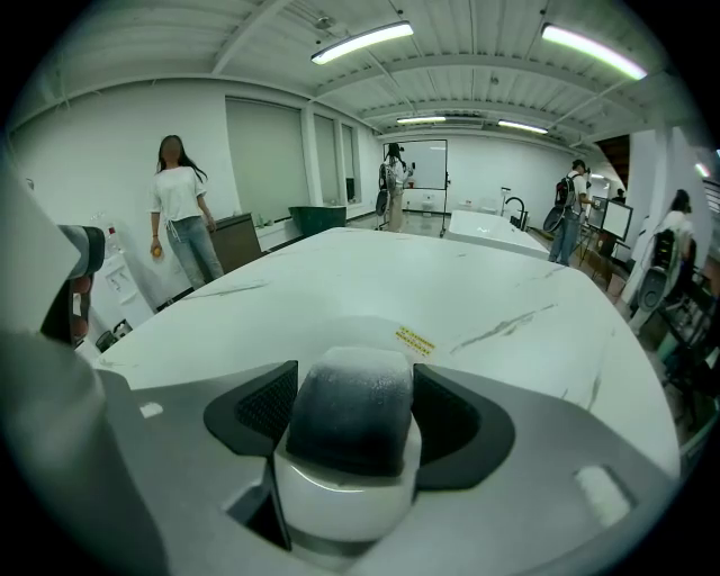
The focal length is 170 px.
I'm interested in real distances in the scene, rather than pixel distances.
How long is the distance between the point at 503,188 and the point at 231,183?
234.41 inches

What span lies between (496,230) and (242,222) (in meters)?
3.141

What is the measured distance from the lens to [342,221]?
3049mm

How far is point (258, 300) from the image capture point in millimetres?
217

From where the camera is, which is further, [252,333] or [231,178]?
[231,178]

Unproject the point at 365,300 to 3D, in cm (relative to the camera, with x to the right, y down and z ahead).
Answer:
(0.8, 2.3, 20.8)

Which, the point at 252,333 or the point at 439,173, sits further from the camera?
the point at 439,173

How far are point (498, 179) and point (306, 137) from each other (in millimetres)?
4827

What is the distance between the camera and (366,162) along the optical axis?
13.594 ft

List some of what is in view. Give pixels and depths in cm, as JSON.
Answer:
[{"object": "small yellow sticker", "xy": [415, 339], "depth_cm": 15.2}]

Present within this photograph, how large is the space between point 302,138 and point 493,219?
361.3 cm

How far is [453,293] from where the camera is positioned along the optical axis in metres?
0.209

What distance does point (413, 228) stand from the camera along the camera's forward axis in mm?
3327

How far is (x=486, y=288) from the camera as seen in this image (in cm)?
21.2

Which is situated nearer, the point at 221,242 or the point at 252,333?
the point at 252,333

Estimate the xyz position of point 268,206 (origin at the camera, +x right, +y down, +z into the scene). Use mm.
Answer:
(-1532, -1299, 2566)

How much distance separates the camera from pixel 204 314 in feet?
0.627

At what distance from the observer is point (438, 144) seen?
2270 millimetres
